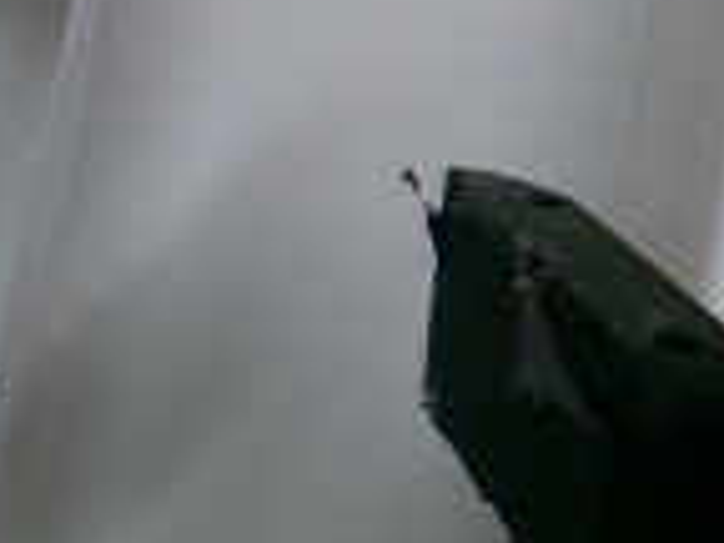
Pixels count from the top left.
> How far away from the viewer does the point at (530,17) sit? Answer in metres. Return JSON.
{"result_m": 0.159}
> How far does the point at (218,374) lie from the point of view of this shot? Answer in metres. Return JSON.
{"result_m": 0.153}
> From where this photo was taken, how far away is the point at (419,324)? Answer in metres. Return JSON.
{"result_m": 0.158}
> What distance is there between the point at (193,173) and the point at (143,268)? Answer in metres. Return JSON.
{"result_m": 0.015}
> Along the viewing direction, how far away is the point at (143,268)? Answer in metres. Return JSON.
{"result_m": 0.151}
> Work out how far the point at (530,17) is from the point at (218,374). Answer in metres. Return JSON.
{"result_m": 0.066}
